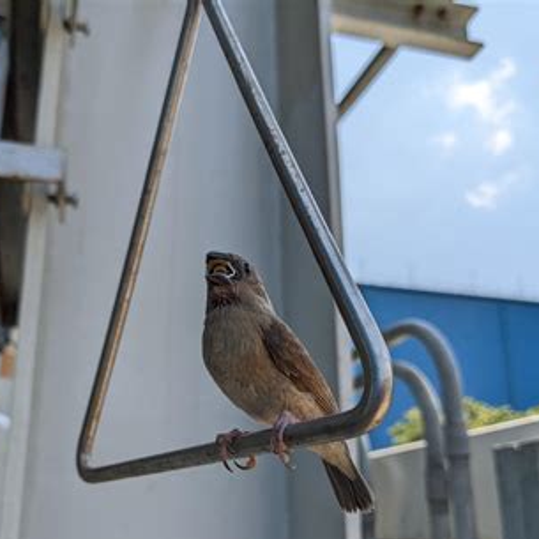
Taking depth into account, what's the distance between the bird @ (269,371) and the point at (175,361)? No need to be exact. Tell me briefly.
Answer:
approx 13 cm
Please tell me the depth of the bird @ (269,371) as seen from the camera. No need to be exact. Tell me briefly.
Answer:
It's about 39 cm away.
How far is the point at (175,361) from where the picture was taken? No need to be exact. Tell me briefly.
Answer:
About 51 cm from the camera.
Give me the range from the camera to the point at (71,91). No need to be exact. Tell me briefly.
Answer:
The camera is 55 cm from the point at (71,91).
What's the camera depth reading for the point at (271,262)? No need to be exact. Tell me briefly.
Answer:
About 53 cm.
